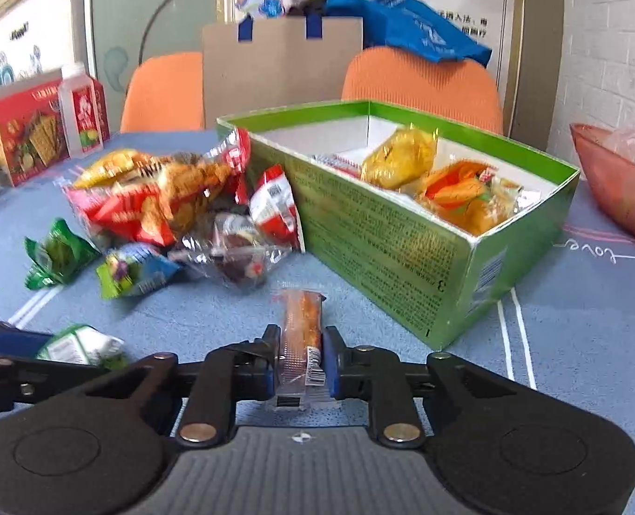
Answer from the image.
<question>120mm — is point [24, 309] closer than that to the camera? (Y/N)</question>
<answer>N</answer>
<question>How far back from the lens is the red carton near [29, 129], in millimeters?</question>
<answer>358mm</answer>
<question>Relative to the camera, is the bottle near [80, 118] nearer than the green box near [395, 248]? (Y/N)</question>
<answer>N</answer>
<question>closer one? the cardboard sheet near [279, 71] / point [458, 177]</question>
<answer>Point [458, 177]</answer>
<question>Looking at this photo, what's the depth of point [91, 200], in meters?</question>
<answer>0.200m</answer>
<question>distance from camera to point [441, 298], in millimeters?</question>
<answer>150mm</answer>
